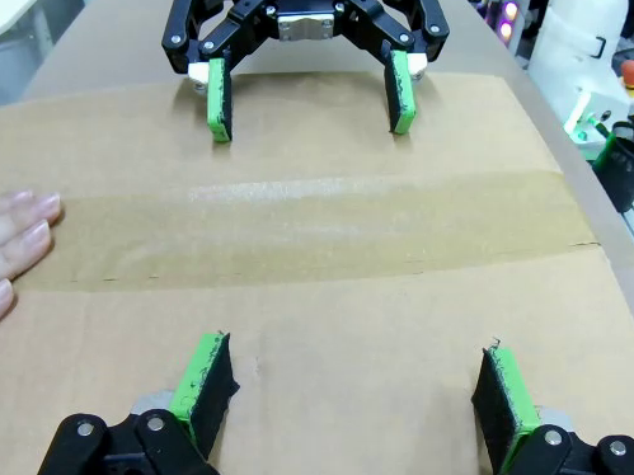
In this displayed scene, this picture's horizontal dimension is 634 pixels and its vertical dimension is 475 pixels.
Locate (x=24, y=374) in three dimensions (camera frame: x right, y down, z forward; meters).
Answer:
(-0.111, 0.052, 0.145)

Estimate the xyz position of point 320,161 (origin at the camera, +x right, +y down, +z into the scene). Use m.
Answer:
(0.002, -0.035, 0.212)

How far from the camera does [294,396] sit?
144 millimetres

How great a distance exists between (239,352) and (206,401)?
0.04m

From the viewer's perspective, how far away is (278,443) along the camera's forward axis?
0.13m

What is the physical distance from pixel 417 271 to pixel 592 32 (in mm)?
535

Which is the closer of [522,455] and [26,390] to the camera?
[522,455]

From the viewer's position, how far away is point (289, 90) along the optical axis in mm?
253

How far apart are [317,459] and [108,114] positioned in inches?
8.36

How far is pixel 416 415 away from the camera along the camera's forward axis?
139 mm

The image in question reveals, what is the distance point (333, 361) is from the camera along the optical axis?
152 millimetres

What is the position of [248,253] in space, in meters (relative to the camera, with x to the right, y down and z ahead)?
(-0.027, 0.006, 0.182)

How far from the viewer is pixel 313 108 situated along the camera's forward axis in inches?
9.41

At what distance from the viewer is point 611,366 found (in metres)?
0.14

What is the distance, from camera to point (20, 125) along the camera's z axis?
239 millimetres

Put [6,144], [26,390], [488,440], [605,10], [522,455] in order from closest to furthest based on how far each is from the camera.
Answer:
1. [522,455]
2. [488,440]
3. [26,390]
4. [6,144]
5. [605,10]

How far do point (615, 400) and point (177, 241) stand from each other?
7.24 inches

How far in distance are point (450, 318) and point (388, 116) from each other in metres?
0.12

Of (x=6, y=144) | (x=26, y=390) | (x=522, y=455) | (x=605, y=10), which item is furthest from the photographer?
(x=605, y=10)

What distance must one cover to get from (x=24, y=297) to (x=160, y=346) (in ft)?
0.24

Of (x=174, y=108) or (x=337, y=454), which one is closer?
(x=337, y=454)

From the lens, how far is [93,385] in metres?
0.14

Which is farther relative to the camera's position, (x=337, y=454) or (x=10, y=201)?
(x=10, y=201)
